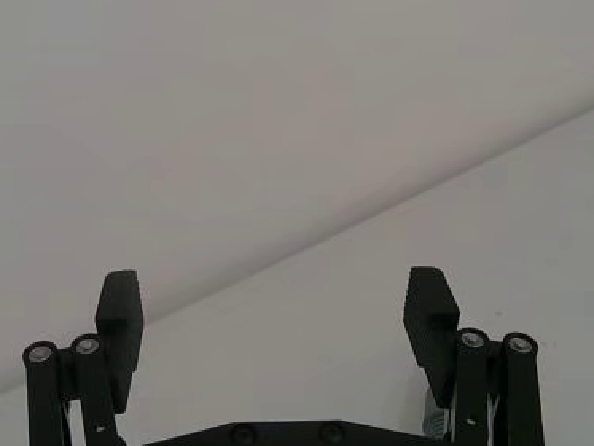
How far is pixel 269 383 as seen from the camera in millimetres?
335

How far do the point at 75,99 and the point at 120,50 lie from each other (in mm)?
34

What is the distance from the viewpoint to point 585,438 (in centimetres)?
28.1

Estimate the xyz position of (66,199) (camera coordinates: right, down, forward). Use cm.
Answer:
(-12.5, -1.2, 33.1)

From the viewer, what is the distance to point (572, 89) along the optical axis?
51.6 cm

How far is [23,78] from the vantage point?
295mm

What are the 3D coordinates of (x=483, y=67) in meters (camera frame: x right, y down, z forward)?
(0.130, -0.109, 0.450)

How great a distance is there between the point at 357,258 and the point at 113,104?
18.9 cm

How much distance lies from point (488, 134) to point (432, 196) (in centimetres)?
6.8

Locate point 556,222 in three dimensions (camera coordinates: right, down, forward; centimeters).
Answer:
(16.9, -0.1, 42.2)

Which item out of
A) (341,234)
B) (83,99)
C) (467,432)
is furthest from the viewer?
(341,234)

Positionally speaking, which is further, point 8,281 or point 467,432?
point 8,281

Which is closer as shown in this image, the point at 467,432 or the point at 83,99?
the point at 467,432

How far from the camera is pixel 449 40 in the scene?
1.380 feet

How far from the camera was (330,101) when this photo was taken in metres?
0.39

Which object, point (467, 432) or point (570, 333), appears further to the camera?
point (570, 333)

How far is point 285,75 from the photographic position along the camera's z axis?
0.37 m

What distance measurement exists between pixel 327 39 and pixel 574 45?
23.3cm

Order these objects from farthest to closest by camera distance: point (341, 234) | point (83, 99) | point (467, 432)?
1. point (341, 234)
2. point (83, 99)
3. point (467, 432)

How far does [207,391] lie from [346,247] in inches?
5.85

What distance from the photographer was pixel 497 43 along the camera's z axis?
1.469 feet

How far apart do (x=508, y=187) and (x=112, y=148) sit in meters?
0.28

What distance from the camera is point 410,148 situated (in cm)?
44.4
